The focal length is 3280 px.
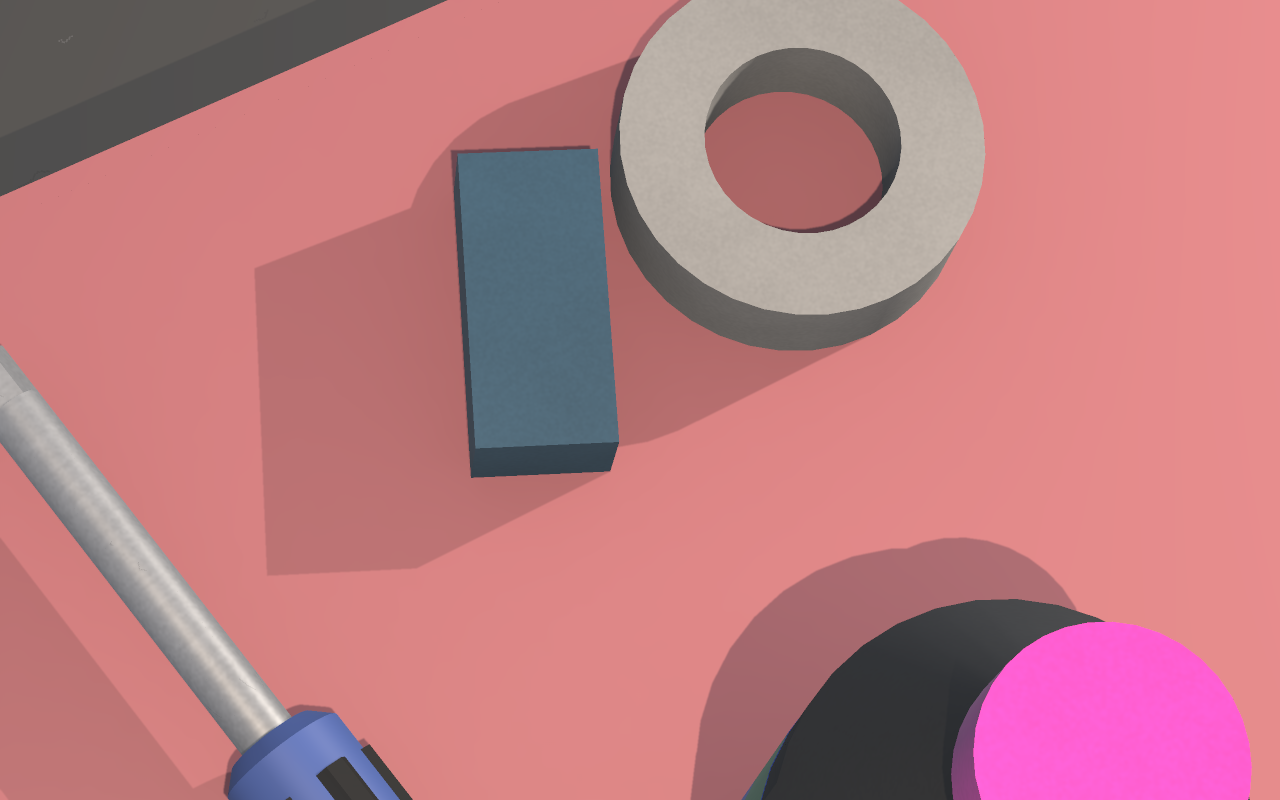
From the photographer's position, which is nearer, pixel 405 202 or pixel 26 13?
pixel 405 202

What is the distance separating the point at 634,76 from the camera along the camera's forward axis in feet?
1.74

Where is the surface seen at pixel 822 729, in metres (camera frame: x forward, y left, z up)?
(0.394, -0.022, -0.040)

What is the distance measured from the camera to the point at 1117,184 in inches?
21.73

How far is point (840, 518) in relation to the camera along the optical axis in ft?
1.74

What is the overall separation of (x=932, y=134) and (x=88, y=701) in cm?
16.2

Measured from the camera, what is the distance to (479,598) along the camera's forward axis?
1.711 feet

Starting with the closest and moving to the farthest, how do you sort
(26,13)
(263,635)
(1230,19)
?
(263,635) → (1230,19) → (26,13)

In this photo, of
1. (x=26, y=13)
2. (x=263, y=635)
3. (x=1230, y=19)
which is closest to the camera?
(x=263, y=635)

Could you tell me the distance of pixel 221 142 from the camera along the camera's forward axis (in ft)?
1.77

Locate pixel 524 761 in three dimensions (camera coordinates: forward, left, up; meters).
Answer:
(0.515, 0.018, -0.057)

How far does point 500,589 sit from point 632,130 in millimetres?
76

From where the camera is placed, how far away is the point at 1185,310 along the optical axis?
21.52 inches

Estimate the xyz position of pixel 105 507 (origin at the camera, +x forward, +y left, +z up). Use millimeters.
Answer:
(504, 82, -17)

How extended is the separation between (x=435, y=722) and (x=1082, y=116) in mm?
151

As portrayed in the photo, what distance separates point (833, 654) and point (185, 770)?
0.10m

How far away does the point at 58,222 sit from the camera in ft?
1.75

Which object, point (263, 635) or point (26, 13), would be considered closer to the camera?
point (263, 635)

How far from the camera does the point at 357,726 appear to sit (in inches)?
20.23

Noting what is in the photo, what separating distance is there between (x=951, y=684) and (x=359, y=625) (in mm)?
162

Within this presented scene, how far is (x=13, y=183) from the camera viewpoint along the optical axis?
0.84 meters

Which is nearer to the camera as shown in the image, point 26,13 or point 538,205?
point 538,205

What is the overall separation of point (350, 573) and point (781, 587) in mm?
69
